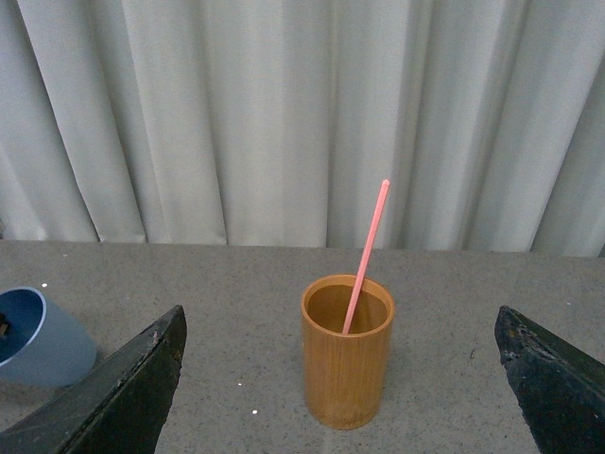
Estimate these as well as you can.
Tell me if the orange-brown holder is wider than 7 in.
No
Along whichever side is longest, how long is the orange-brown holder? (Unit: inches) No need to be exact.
6 in.
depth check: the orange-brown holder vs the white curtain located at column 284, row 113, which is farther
The white curtain is the farther one.
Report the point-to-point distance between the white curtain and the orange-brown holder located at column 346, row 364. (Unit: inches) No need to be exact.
It comes to 14 in.
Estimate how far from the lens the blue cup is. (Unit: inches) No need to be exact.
About 13 in from the camera.
